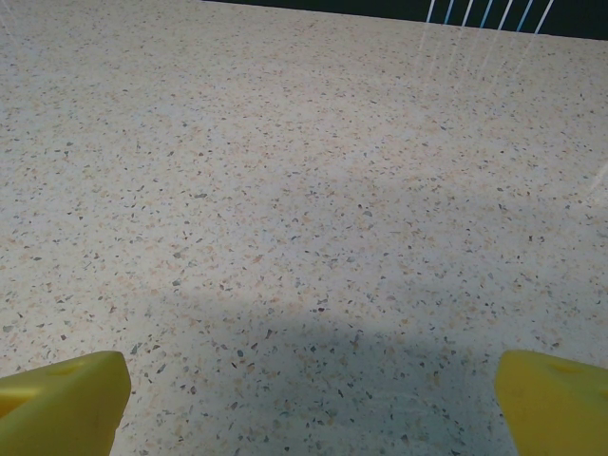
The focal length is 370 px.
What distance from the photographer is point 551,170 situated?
251 mm

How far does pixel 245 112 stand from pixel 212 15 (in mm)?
179

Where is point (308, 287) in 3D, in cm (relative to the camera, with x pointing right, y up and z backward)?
(0.1, -2.8, -19.0)

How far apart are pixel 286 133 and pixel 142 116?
10.9 centimetres

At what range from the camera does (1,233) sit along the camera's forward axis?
0.20 m

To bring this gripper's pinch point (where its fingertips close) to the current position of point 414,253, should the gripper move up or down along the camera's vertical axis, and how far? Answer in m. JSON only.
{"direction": "up", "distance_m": 0.023}

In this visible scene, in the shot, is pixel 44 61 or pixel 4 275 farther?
pixel 44 61

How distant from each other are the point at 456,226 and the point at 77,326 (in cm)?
20.6

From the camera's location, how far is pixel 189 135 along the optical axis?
0.26 m

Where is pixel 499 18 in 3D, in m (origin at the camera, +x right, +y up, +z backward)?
(0.198, 0.218, -0.375)

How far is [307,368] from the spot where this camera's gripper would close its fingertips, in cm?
7.6

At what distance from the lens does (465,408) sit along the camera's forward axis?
0.511ft

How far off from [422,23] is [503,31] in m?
0.08

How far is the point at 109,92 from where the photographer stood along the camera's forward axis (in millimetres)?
293

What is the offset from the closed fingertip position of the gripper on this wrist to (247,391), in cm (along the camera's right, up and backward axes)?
(-2.6, -3.4, -6.5)

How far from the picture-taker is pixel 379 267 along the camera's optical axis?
19.8cm

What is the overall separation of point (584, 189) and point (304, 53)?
249mm

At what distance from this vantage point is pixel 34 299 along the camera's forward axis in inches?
7.12

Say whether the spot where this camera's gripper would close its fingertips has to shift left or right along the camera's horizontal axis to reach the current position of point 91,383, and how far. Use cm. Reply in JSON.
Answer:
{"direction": "left", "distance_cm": 4.8}

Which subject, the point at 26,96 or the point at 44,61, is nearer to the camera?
the point at 26,96

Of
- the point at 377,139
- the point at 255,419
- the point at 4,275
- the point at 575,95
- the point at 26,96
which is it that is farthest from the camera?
the point at 575,95

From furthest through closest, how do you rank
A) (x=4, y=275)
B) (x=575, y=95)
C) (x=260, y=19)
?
1. (x=260, y=19)
2. (x=575, y=95)
3. (x=4, y=275)

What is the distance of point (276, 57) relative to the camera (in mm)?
335

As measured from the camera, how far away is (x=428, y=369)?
6.52 inches

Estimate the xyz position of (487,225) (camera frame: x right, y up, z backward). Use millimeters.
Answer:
(108, 4, -219)

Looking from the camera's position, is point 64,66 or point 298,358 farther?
point 64,66

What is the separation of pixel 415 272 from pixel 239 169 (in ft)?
0.42
